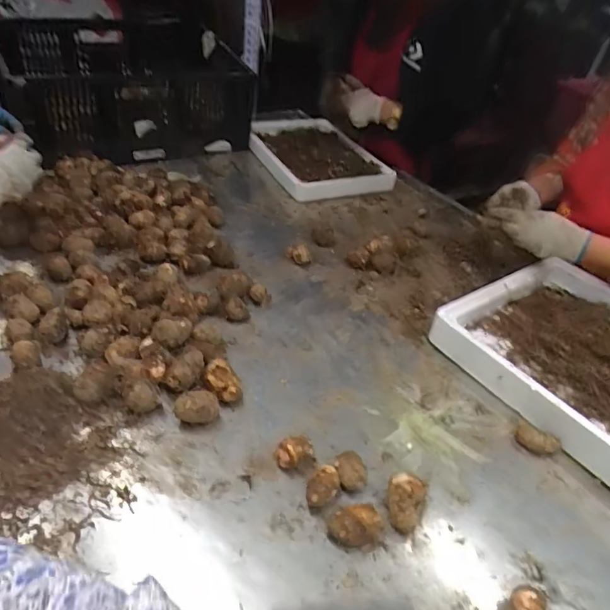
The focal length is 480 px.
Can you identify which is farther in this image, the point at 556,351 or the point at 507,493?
the point at 556,351

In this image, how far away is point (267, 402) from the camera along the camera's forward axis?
0.693m

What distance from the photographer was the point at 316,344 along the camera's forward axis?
810 mm

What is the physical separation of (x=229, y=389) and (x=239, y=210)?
0.660 m

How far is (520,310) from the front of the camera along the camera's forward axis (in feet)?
2.963

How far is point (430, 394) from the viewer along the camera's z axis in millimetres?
743

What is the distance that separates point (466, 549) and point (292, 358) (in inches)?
14.24

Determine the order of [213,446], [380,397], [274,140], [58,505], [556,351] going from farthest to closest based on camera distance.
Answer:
[274,140], [556,351], [380,397], [213,446], [58,505]

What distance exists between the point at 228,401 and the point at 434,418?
30.3 cm

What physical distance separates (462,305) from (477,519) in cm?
38.0

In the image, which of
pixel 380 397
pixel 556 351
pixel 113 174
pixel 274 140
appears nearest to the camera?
pixel 380 397

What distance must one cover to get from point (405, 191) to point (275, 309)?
648 mm

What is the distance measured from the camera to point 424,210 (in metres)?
1.248

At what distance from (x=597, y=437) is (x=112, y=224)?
94.1 centimetres

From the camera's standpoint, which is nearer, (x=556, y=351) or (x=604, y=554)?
(x=604, y=554)

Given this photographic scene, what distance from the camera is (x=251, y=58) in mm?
1793

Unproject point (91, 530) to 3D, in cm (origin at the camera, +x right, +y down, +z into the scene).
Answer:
(-23.6, 24.9, 52.8)

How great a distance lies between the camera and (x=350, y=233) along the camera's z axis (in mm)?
1136

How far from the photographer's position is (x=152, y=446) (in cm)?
62.2

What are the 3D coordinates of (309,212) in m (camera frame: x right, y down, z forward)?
(0.012, -0.243, 1.251)

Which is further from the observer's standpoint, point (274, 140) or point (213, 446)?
point (274, 140)

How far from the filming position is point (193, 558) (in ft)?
1.699

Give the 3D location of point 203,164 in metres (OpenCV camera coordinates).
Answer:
(-0.304, -0.419, 1.427)
